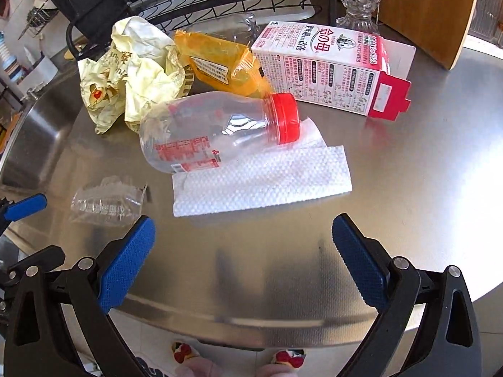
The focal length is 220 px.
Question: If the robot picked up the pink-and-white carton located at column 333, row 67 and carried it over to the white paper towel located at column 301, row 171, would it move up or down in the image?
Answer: down

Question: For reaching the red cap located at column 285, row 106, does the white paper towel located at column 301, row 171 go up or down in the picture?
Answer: up

